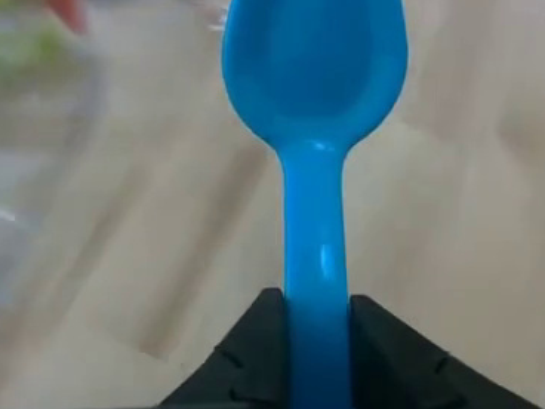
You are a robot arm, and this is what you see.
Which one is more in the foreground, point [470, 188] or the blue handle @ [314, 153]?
The blue handle @ [314, 153]

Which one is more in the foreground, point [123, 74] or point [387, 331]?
Point [387, 331]

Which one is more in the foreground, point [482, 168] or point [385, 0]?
Point [385, 0]

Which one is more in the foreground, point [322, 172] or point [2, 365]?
Point [322, 172]

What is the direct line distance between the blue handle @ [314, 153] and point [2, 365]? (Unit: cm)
14.3 centimetres

